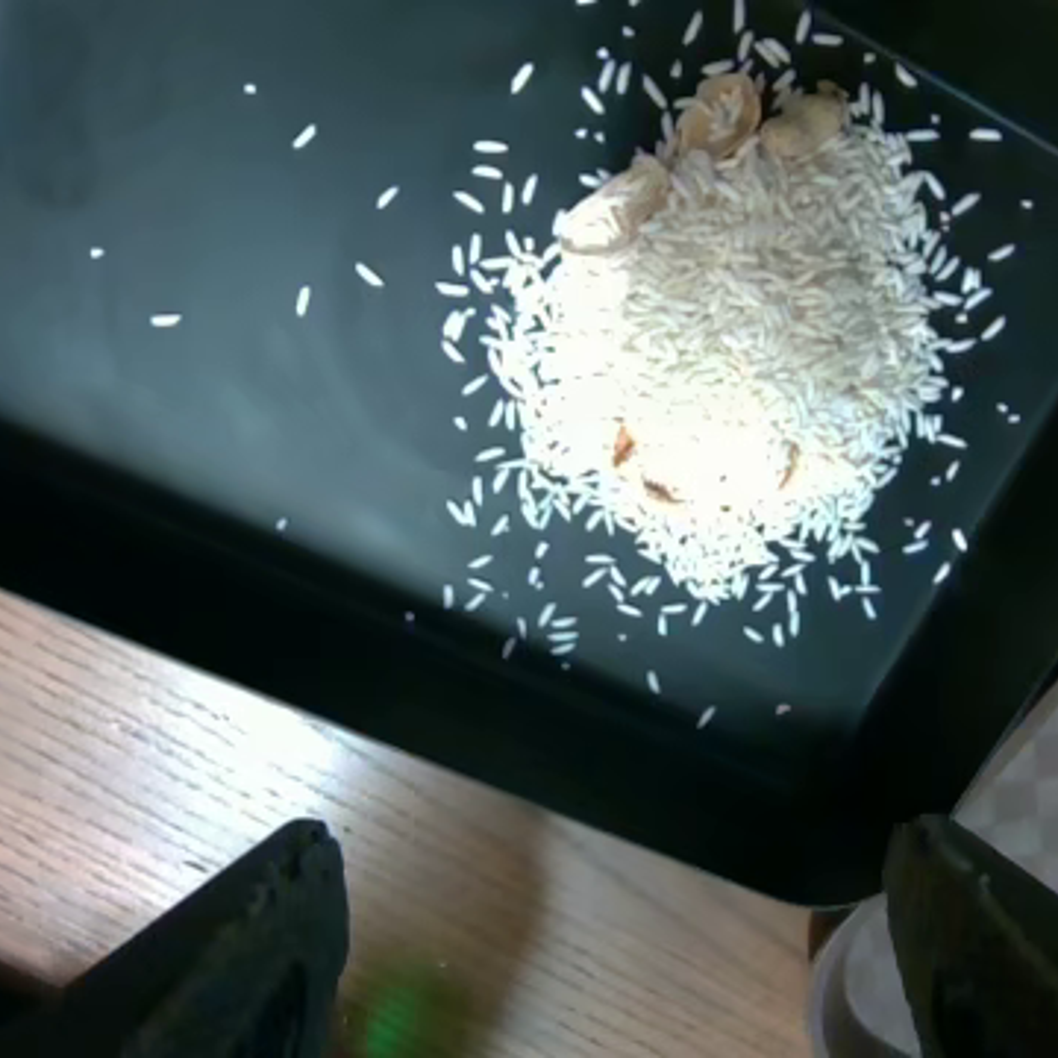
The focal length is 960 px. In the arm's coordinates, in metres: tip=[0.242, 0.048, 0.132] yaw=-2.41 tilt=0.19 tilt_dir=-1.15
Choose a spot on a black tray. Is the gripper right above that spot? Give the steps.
Black tray: at (77, 451)
Going straight down, the gripper lands at: (571, 512)
Offset right in the picture ≈ -0.116 m
Offset up in the picture ≈ 0.015 m
Picture right, in the arm's axes = (cos(yaw), sin(yaw)) = (cos(-2.41), sin(-2.41)) = (-0.744, -0.668)
Picture up, in the arm's axes = (-sin(yaw), cos(yaw)) = (0.668, -0.744)
Move = offset right × picture right + offset up × picture up = -0.116 × (-0.744, -0.668) + 0.015 × (0.668, -0.744) = (0.096, 0.066) m
Goal = tip + move = (0.242, 0.048) + (0.096, 0.066) = (0.338, 0.114) m
Length of the move = √(0.096² + 0.066²) = 0.116 m
Lined up (within 0.02 m)? 0.116 ≥ 0.02, so no
